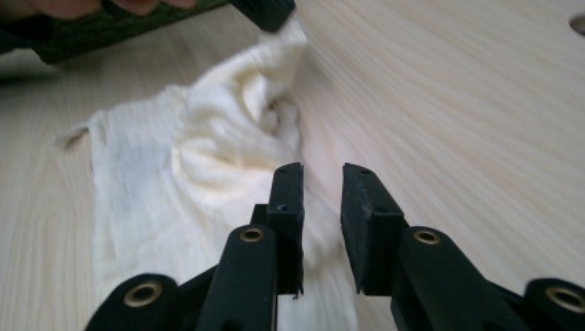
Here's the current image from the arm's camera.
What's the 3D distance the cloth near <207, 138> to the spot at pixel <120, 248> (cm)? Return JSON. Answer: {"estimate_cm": 8.2}
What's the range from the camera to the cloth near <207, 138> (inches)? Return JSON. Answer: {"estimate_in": 7.3}
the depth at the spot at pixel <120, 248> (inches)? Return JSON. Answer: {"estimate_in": 6.9}
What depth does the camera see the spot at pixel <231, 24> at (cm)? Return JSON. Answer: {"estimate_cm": 31.5}
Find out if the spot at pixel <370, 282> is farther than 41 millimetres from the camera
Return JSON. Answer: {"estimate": true}
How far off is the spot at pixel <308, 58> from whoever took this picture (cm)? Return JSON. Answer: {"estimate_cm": 26.5}
